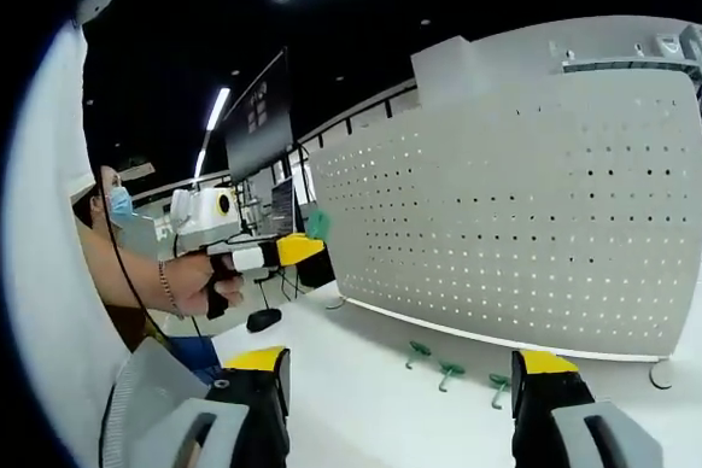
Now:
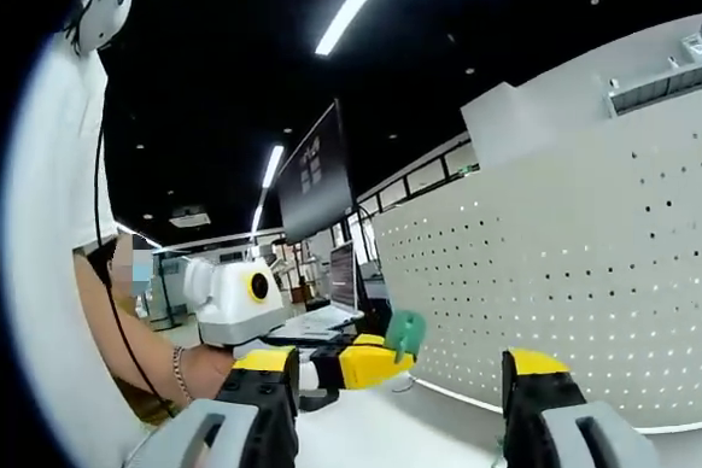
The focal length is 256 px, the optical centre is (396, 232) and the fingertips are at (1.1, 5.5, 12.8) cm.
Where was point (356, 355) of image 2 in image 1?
[287, 240]
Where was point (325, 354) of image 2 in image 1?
[267, 241]
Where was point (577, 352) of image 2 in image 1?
[502, 286]
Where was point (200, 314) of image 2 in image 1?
[182, 229]
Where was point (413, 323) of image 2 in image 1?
[322, 220]
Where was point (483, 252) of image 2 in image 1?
[415, 187]
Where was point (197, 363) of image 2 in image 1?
[179, 268]
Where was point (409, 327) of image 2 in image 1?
[319, 222]
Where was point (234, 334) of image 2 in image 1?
[207, 237]
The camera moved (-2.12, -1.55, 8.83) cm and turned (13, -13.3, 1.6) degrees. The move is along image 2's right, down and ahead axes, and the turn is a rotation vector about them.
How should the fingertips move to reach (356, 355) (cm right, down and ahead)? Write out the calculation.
Match in image 1: (287, 240)
Lens distortion: too large to triangulate
Depth ≈ 14.8 cm
Right of the camera ≈ -2.5 cm
Down from the camera ≈ 7.8 cm
From the fingertips = (right, down, depth) - fingertips = (-2.5, 7.8, 14.8) - (1.1, 5.5, 12.8) = (-3.6, 2.3, 2.0) cm
If I closed now, would that point be between the fingertips? no
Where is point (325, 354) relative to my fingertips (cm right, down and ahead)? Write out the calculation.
Match in image 1: (267, 241)
Lens distortion: too large to triangulate
Depth ≈ 15.1 cm
Right of the camera ≈ -4.7 cm
Down from the camera ≈ 8.0 cm
From the fingertips = (right, down, depth) - fingertips = (-4.7, 8.0, 15.1) - (1.1, 5.5, 12.8) = (-5.8, 2.5, 2.3) cm
If I closed now, would that point be between the fingertips? no
